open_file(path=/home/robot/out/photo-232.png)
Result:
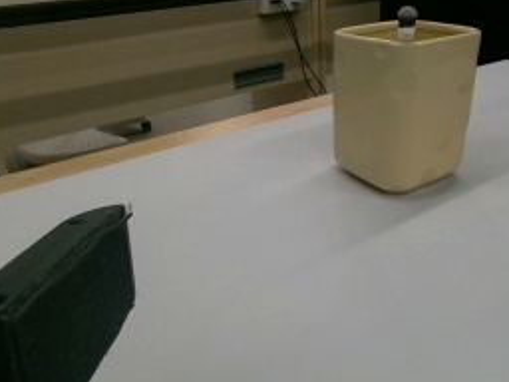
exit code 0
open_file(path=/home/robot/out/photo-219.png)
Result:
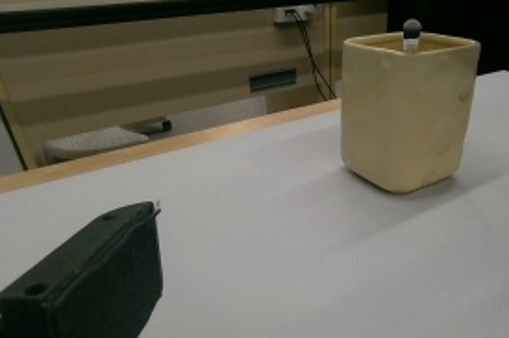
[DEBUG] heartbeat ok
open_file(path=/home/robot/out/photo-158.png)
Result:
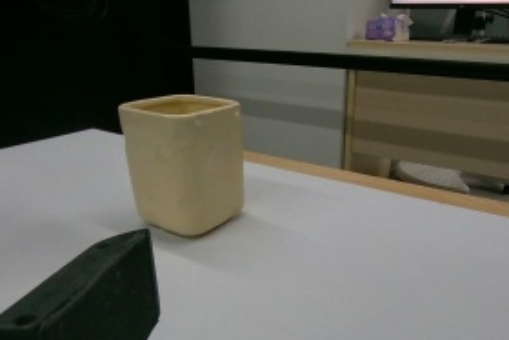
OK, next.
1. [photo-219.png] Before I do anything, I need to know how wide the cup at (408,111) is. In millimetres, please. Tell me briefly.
Looks like 101 mm.
